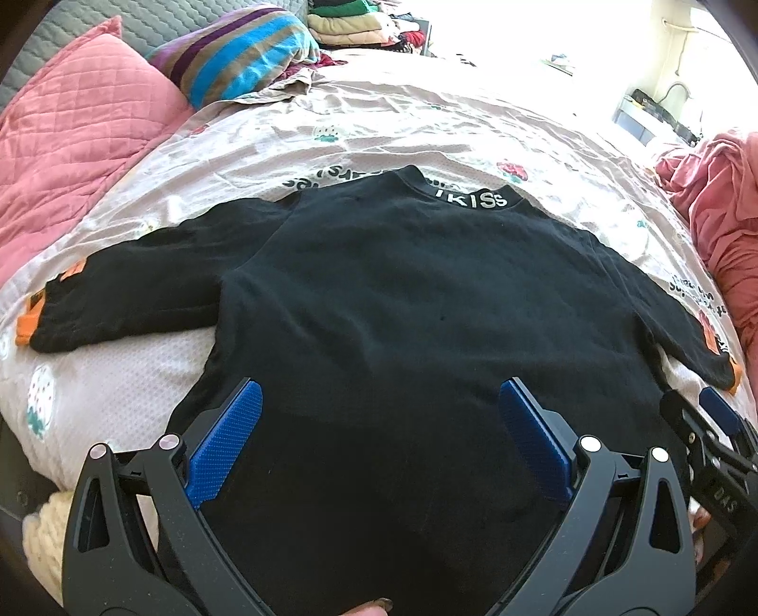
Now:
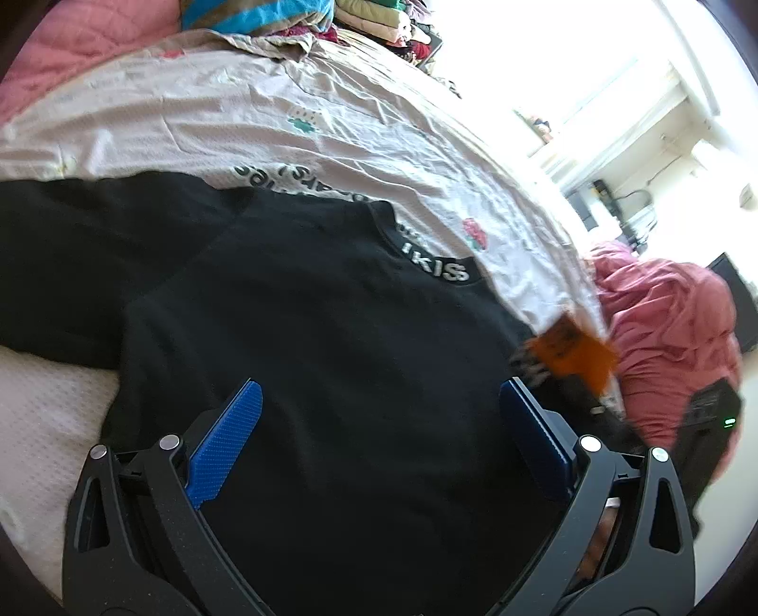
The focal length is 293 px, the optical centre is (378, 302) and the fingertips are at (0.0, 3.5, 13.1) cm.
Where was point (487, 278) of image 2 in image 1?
[529, 199]
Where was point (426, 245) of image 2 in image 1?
[461, 189]
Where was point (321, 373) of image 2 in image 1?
[379, 293]
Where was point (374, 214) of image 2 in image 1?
[401, 176]
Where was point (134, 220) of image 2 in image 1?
[218, 233]
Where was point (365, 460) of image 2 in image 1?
[426, 354]
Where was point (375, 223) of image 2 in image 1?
[405, 182]
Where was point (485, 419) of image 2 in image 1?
[554, 314]
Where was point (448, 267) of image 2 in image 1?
[483, 197]
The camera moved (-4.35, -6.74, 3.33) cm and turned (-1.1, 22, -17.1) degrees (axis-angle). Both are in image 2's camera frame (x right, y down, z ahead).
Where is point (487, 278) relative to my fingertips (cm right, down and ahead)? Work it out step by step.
Same point in image 1: (529, 199)
Lens distortion: too large to triangulate
Depth ≈ 33.7 cm
Right of the camera ≈ 13.2 cm
Down from the camera ≈ -2.9 cm
From the fingertips = (right, down, depth) − fingertips = (13.2, -2.9, 33.7) − (0.0, 3.5, 13.1) = (13.2, -6.4, 20.6) cm
If I closed now, would that point be between the fingertips? no
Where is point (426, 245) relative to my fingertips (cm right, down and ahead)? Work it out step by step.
Same point in image 1: (461, 189)
Lens distortion: too large to triangulate
Depth ≈ 33.0 cm
Right of the camera ≈ 5.5 cm
Down from the camera ≈ -6.6 cm
From the fingertips = (right, down, depth) − fingertips = (5.5, -6.6, 33.0) − (0.0, 3.5, 13.1) = (5.5, -10.1, 19.9) cm
If I closed now, would that point be between the fingertips? no
